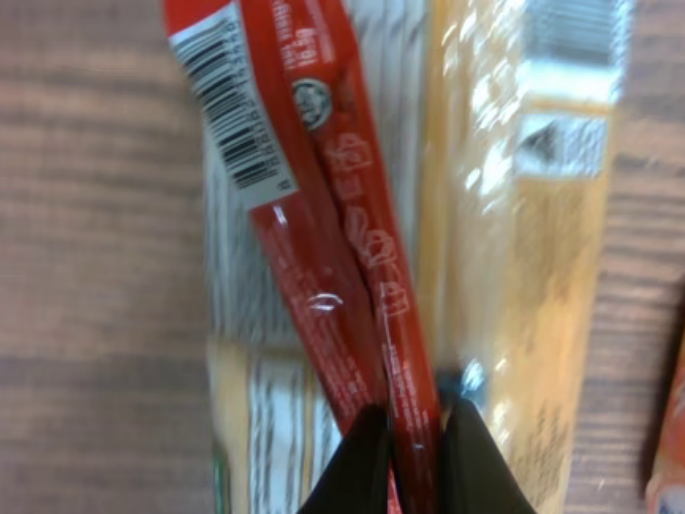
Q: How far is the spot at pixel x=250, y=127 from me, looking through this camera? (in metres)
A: Around 0.089 m.
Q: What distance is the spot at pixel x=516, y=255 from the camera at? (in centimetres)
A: The camera is 9.3 cm from the spot at pixel x=516, y=255.
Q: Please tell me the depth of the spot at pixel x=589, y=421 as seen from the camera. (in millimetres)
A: 135 mm from the camera.
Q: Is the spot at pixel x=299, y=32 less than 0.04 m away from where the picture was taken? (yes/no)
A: No
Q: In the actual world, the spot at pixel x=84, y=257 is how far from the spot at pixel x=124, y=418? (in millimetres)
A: It's about 43 mm.
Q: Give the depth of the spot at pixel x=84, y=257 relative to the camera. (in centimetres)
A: I'd say 13.1 cm.
